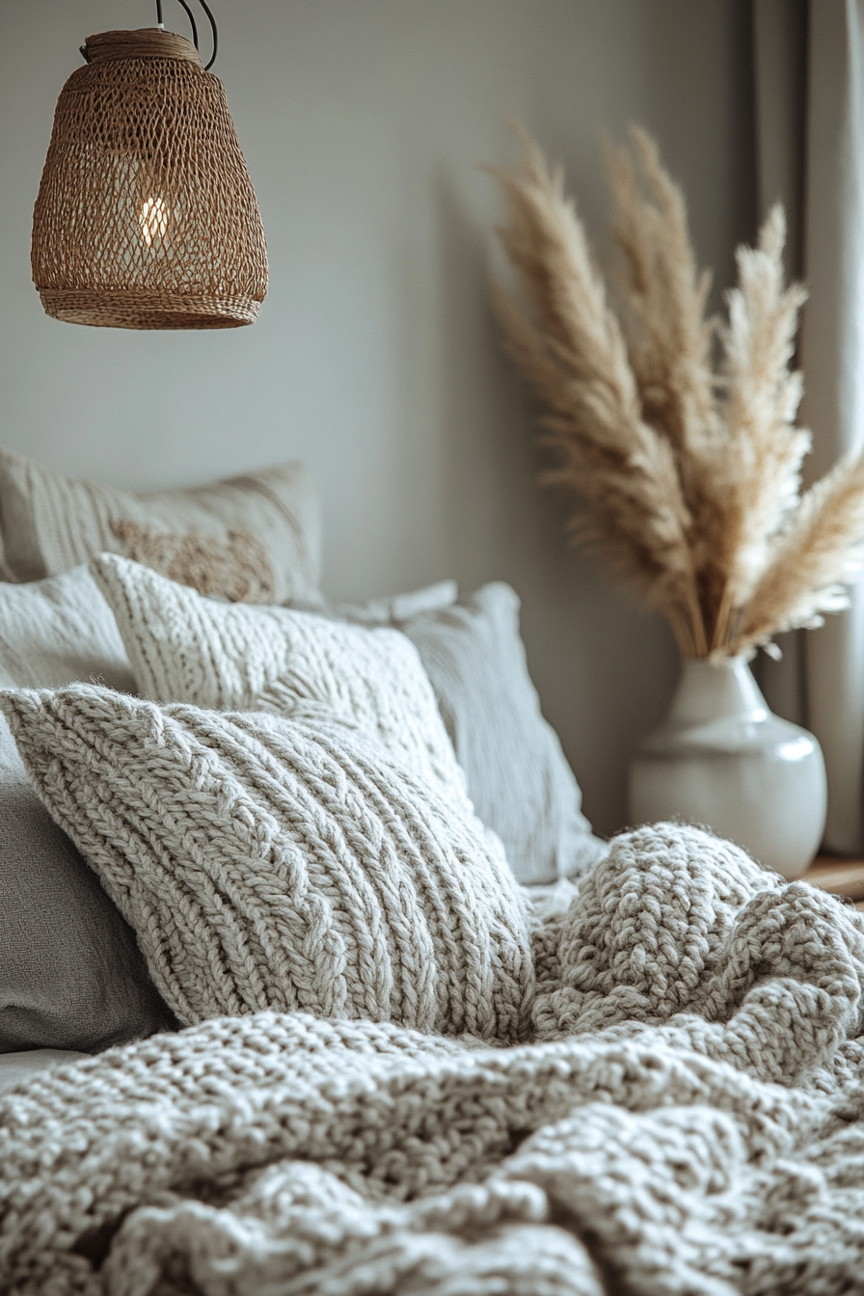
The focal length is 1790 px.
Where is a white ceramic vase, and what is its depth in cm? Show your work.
Position in the image: (733, 769)
Edges: (671, 709), (816, 849)
Apparent size = √((816 − 671)² + (849 − 709)²) = 202 px
True size ≈ 28.9 cm
Distance from the camera = focal length × true size / apparent size = 1790 × 28.9 / 202 = 256.1 cm
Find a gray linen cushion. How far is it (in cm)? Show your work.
Position in the image: (502, 735)
Edges: (453, 606), (559, 875)
Apparent size = √((559 − 453)² + (875 − 606)²) = 289 px
True size ≈ 35.7 cm
Distance from the camera = focal length × true size / apparent size = 1790 × 35.7 / 289 = 221.1 cm
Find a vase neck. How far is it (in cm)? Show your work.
Position in the image: (716, 692)
Edges: (672, 699), (758, 689)
Apparent size = √((758 − 672)² + (699 − 689)²) = 87 px
True size ≈ 12.6 cm
Distance from the camera = focal length × true size / apparent size = 1790 × 12.6 / 87 = 259.2 cm
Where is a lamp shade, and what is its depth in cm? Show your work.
Position in the image: (146, 193)
Edges: (127, 33), (163, 328)
Apparent size = √((163 − 127)² + (328 − 33)²) = 297 px
True size ≈ 29.8 cm
Distance from the camera = focal length × true size / apparent size = 1790 × 29.8 / 297 = 179.6 cm
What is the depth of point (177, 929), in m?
1.586
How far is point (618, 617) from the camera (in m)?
2.976
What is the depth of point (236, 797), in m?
1.590
